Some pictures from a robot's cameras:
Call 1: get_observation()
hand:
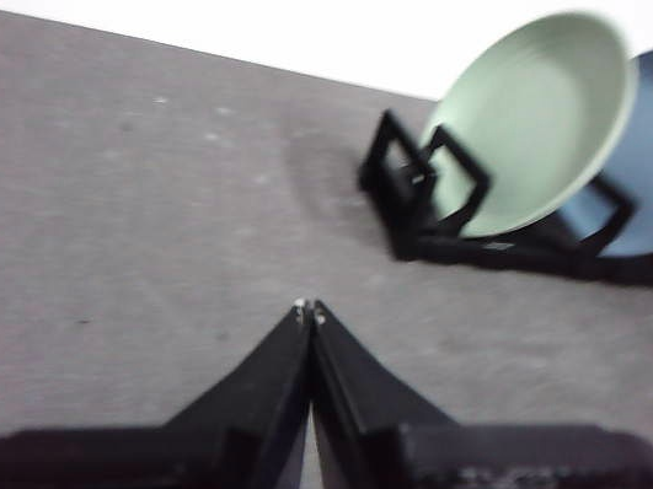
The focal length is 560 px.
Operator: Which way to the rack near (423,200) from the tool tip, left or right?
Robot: Right
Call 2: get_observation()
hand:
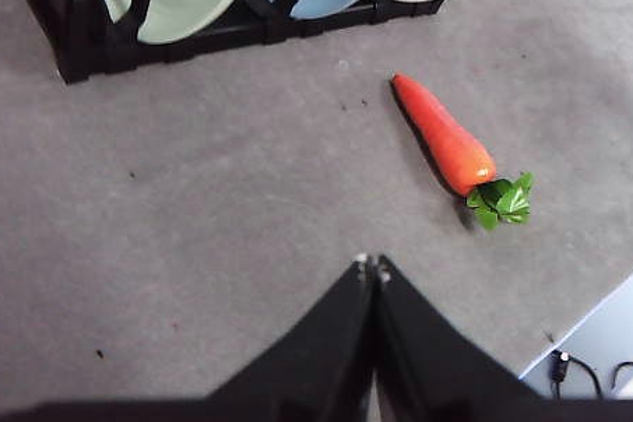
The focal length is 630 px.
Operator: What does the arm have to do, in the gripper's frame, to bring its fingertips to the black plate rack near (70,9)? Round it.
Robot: Left by 8 inches; up by 1 inch; forward by 12 inches
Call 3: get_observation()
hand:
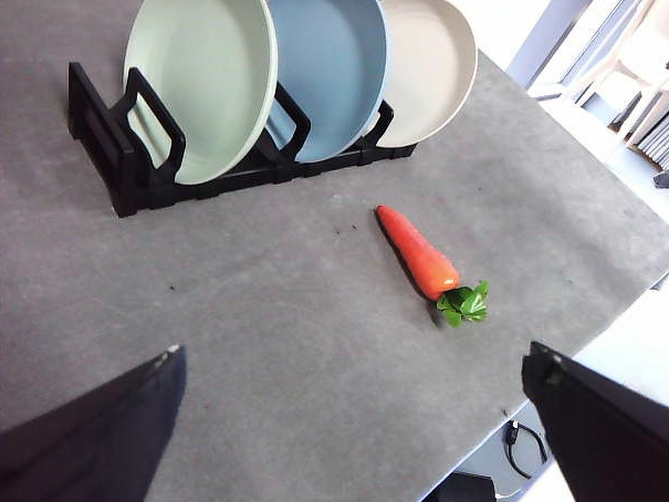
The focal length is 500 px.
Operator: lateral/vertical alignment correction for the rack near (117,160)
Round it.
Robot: Left by 8 inches; up by 0 inches
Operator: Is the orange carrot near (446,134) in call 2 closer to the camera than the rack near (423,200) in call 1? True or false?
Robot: False
